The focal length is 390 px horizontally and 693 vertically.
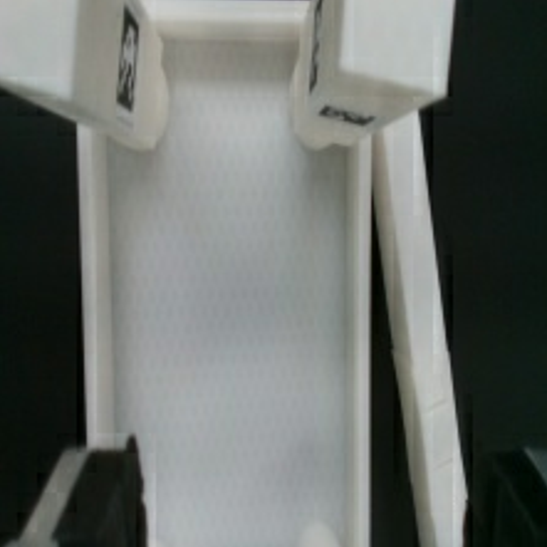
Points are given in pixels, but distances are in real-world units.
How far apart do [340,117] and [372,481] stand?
146mm

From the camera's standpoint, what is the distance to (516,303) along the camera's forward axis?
251 mm

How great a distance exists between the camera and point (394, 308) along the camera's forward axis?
22.9 centimetres

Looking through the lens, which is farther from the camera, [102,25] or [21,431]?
[21,431]

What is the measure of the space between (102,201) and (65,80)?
4.92 inches

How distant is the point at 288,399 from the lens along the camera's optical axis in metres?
0.240

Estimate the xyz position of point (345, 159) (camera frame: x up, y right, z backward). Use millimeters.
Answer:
(38, 43, -234)

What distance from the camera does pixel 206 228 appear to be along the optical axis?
23.1 cm

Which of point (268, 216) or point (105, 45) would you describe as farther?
point (268, 216)

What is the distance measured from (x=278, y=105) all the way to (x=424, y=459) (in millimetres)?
143

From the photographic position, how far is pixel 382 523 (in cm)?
25.1

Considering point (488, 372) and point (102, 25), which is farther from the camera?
point (488, 372)

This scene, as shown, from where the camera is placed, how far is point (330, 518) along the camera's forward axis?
24.5 cm

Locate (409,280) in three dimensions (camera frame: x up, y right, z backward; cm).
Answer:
(-0.2, 7.5, -21.6)

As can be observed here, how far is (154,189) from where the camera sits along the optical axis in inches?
8.97

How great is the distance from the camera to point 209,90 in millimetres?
227

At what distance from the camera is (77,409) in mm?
233

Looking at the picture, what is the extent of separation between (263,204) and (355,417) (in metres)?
0.089

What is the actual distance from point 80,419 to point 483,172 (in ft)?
0.852

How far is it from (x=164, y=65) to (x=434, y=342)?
6.95 inches

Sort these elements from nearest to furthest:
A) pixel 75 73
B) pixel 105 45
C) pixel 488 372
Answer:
pixel 75 73
pixel 105 45
pixel 488 372

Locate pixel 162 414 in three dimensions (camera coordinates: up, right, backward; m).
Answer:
(-0.047, -0.067, -0.235)

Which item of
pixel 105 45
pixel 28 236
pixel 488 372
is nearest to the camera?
pixel 105 45
